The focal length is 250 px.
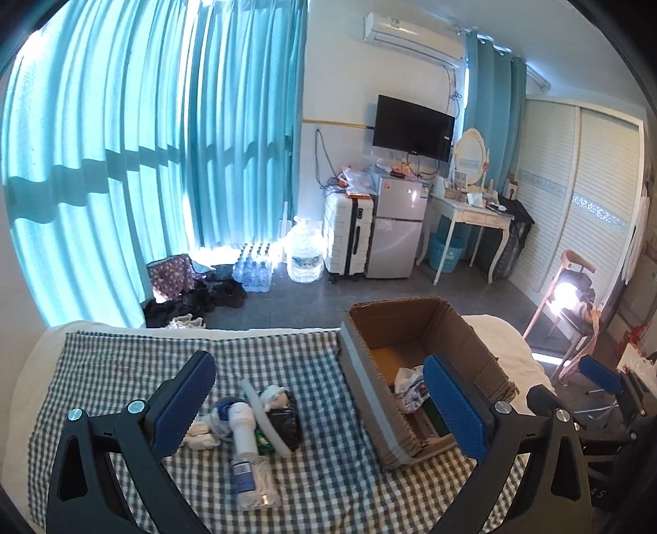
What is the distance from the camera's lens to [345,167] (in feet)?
6.081

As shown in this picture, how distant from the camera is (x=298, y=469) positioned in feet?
1.102

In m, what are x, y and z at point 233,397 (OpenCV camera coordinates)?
(-0.147, 0.199, 0.389)

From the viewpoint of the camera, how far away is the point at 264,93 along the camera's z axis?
4.945ft

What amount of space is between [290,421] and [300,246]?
4.761 ft

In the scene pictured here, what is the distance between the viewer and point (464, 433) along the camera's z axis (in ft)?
0.217

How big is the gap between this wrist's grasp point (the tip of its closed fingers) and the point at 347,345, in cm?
31.6

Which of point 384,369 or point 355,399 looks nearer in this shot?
point 355,399

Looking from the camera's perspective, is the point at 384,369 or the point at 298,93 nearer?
the point at 384,369

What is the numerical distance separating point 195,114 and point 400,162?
5.570 ft

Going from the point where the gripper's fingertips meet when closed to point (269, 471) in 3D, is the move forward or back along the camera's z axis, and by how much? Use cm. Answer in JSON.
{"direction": "forward", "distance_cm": 17.6}

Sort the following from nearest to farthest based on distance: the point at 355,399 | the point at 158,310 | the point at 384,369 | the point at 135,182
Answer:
the point at 355,399 < the point at 384,369 < the point at 135,182 < the point at 158,310

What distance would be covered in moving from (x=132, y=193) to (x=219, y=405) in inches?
52.57

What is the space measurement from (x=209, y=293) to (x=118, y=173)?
0.917 m

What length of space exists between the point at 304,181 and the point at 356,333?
173.2 centimetres

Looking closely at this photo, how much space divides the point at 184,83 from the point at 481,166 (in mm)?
2610

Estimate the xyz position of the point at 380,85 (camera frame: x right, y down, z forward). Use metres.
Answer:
(0.485, -1.530, 1.489)

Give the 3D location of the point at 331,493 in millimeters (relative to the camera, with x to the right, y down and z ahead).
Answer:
(21, 334, 297)

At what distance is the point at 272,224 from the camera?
2.102m

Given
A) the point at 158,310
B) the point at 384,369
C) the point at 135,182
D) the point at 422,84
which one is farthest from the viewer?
the point at 422,84

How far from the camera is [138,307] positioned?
1.134 m

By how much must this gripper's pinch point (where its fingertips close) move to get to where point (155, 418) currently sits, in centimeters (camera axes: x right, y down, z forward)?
(-5.1, 0.8, -7.1)

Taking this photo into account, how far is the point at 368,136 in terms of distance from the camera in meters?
1.727

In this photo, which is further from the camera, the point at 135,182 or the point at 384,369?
the point at 135,182

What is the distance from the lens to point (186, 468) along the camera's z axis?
0.985 ft

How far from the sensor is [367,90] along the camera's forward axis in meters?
1.516

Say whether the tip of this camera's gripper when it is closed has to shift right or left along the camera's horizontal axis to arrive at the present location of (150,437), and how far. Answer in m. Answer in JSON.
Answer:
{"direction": "left", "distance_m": 0.051}
